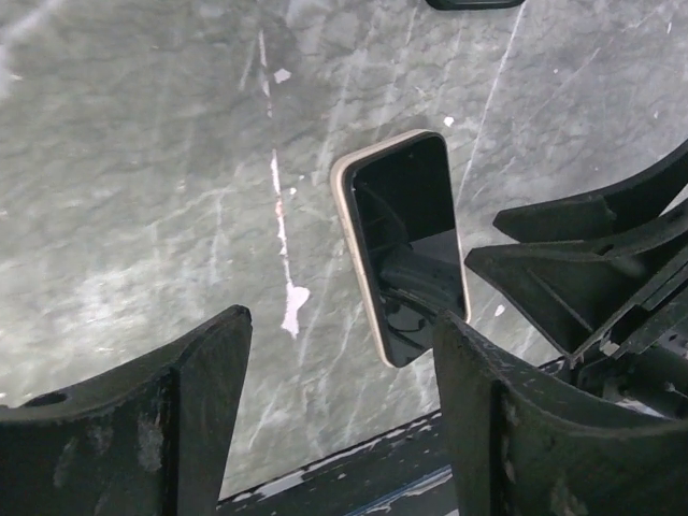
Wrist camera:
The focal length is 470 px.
camera-to-spot at [552, 33] distance (m): 0.310
camera-to-spot at [589, 323] distance (m): 0.234
camera-to-spot at [333, 206] distance (m): 0.275
camera-to-spot at [86, 225] distance (m): 0.221
camera-to-spot at [655, 280] distance (m): 0.202
camera-to-spot at [0, 128] distance (m): 0.196
depth reading for the spot at [80, 118] (m): 0.207
3D dist the spot at [589, 323] to the spot at [333, 206] (m): 0.153
